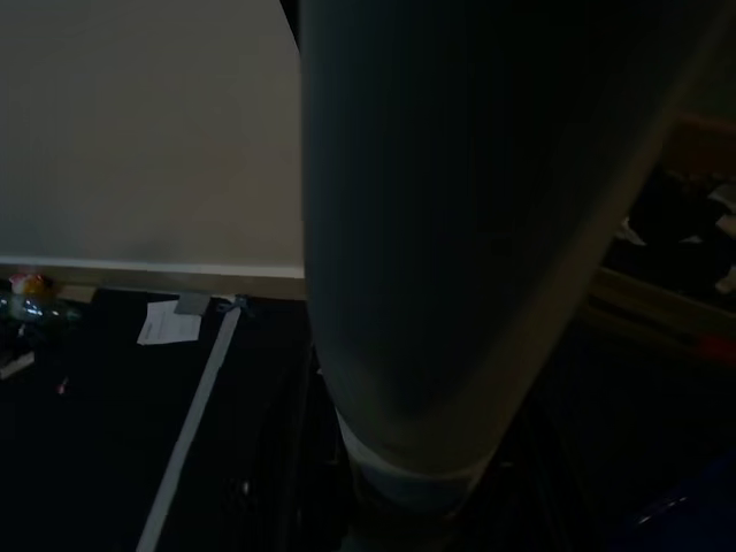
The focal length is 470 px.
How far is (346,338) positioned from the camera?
62 millimetres

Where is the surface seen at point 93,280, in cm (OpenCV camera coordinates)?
(-58.7, 1.8, 99.7)

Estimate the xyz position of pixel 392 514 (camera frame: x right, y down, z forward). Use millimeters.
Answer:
(4, 38, 72)

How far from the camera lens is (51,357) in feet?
3.149

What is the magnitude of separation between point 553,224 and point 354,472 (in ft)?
0.158

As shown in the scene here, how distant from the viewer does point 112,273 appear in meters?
0.948

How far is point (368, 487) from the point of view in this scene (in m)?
0.071

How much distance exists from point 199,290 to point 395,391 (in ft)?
3.038

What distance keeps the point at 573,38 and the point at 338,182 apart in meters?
0.026

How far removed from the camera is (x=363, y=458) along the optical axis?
69mm

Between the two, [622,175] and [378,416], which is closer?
[622,175]

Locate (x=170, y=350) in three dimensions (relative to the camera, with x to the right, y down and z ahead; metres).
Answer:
(-0.377, 0.150, 0.893)

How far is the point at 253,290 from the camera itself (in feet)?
2.883

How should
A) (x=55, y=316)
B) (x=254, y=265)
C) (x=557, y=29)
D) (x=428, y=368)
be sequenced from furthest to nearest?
1. (x=55, y=316)
2. (x=254, y=265)
3. (x=428, y=368)
4. (x=557, y=29)

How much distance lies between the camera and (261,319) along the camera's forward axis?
2.873 feet

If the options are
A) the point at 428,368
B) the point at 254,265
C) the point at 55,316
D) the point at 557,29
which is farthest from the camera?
the point at 55,316

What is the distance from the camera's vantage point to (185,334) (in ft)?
2.965

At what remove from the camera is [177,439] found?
798 millimetres

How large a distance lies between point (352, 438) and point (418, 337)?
0.076 feet

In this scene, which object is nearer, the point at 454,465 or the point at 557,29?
the point at 557,29
